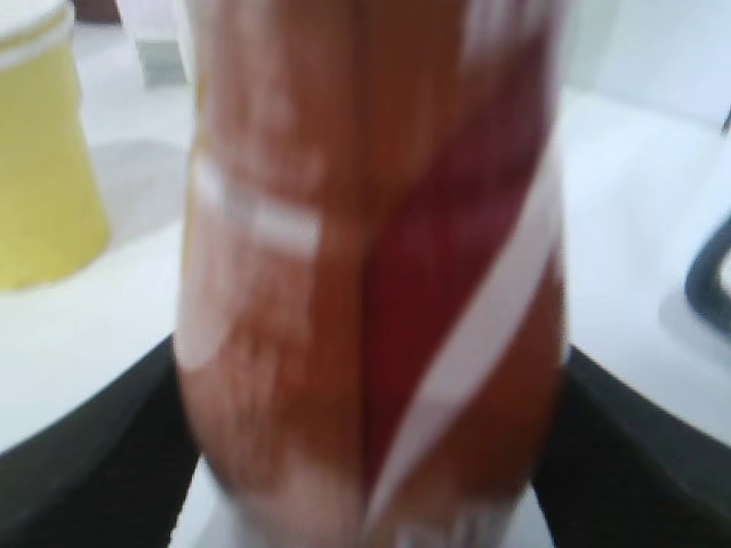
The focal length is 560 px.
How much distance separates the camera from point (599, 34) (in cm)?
30.8

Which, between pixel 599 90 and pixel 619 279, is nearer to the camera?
pixel 619 279

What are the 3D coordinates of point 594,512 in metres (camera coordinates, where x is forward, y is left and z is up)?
(0.086, -0.035, -0.040)

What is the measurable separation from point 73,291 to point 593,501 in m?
0.178

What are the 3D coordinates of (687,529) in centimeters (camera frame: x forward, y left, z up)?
(6.1, -3.4, -3.0)

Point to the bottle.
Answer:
(366, 252)

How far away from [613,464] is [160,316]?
0.151 m

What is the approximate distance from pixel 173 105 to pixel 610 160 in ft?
0.738

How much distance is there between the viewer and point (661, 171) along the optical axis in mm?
268

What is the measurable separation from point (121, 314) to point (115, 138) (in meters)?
0.120

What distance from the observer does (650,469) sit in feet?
0.230

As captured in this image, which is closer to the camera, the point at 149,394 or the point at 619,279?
the point at 149,394

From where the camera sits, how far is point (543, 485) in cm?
10.5

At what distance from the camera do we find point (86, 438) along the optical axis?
79mm

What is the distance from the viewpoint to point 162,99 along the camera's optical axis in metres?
0.303

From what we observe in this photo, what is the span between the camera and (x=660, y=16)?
29.1 cm

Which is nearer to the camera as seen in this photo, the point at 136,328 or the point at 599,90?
the point at 136,328

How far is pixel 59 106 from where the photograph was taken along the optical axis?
17.1cm
